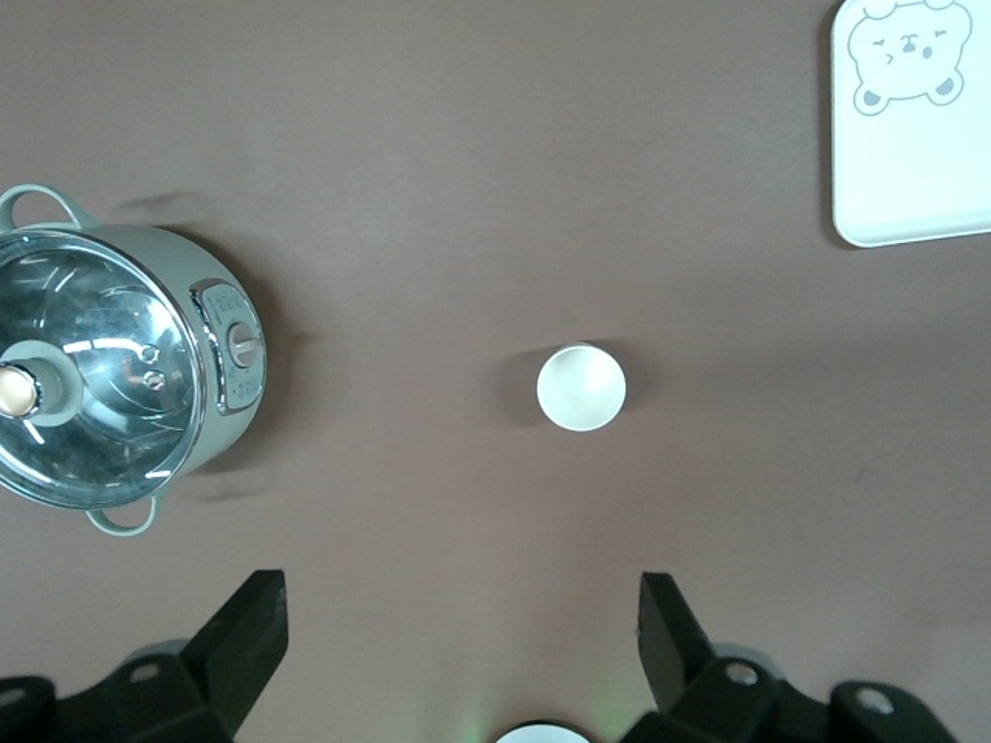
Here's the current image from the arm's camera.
(1) How big is the gap between the gripper tips and the cup near column 579, row 383?
Solution: 0.396 m.
